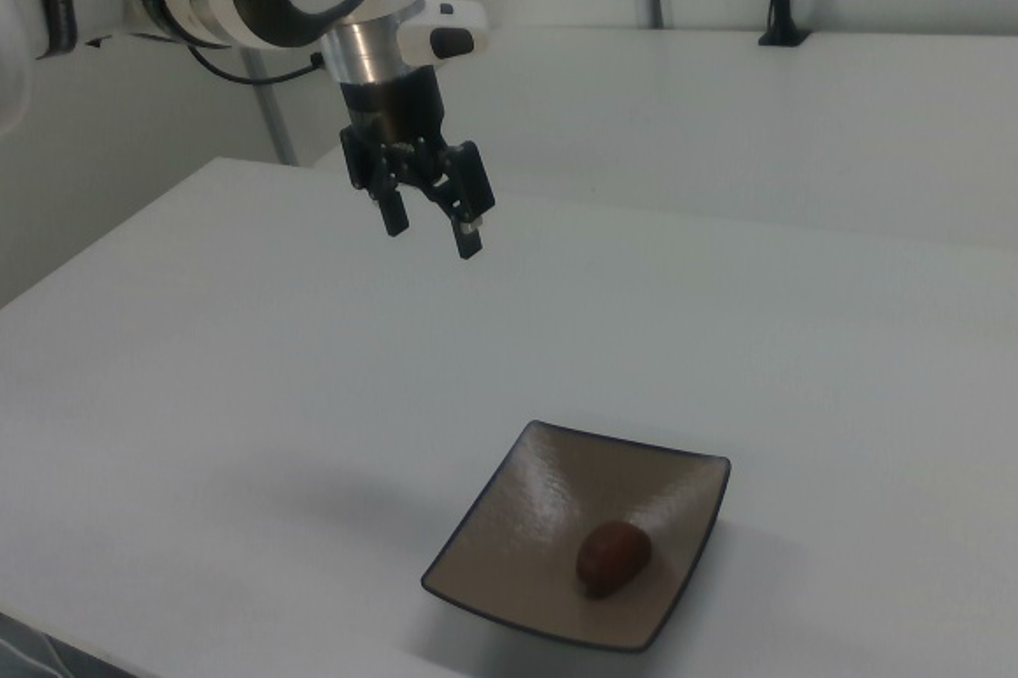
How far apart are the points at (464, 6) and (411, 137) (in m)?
0.110
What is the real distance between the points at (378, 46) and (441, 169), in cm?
12.5
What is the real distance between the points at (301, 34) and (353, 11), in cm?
6.9
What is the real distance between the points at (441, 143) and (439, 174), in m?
0.031
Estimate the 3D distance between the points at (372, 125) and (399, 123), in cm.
2.1
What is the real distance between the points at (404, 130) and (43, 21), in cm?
26.4
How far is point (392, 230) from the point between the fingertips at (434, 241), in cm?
4.5
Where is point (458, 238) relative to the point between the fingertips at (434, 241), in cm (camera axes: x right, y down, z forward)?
2.6, -0.2, -4.7
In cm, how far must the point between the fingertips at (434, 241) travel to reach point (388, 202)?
5.4
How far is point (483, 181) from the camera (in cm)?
85.3
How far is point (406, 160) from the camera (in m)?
0.858
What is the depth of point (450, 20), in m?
0.797
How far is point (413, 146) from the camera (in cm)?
85.3
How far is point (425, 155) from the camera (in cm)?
84.8
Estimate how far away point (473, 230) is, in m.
0.879
